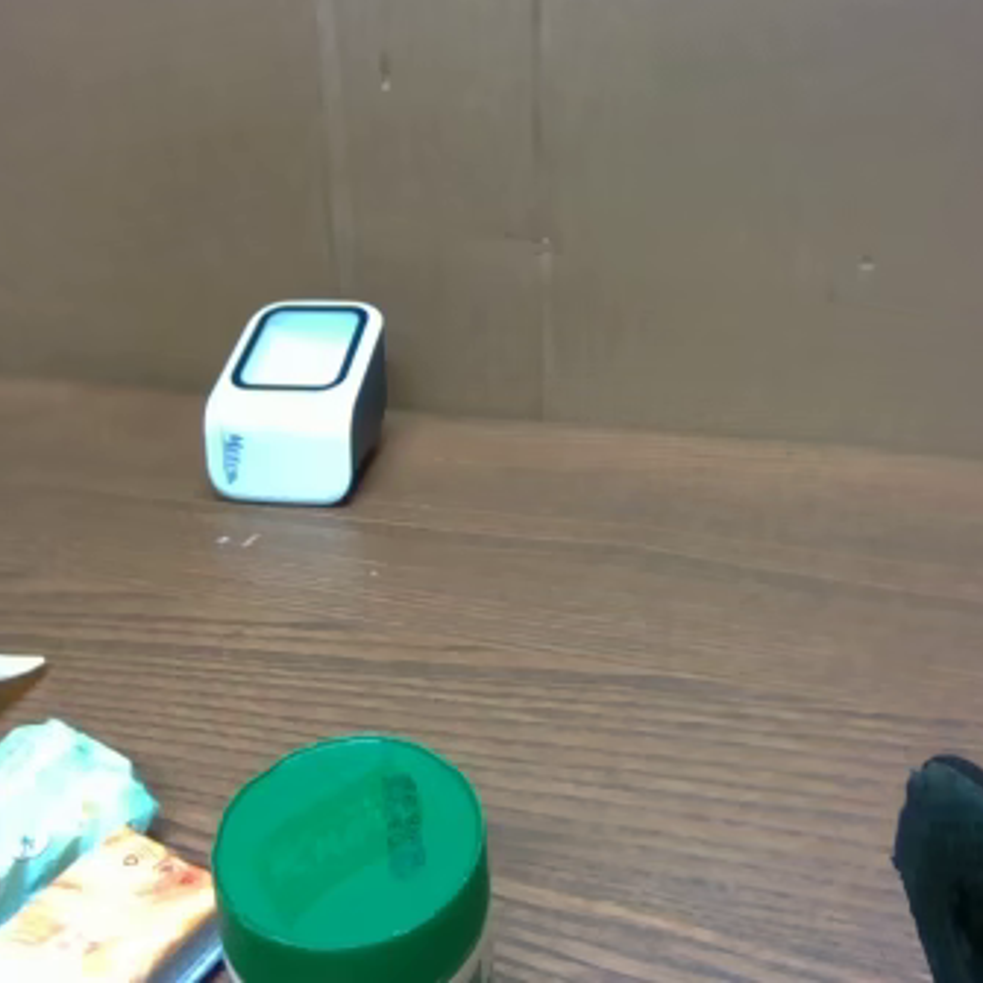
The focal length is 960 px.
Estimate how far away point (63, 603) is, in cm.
48.0
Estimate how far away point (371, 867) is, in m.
0.220
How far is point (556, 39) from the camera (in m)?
0.559
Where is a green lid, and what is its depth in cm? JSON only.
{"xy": [350, 864], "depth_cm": 22.1}
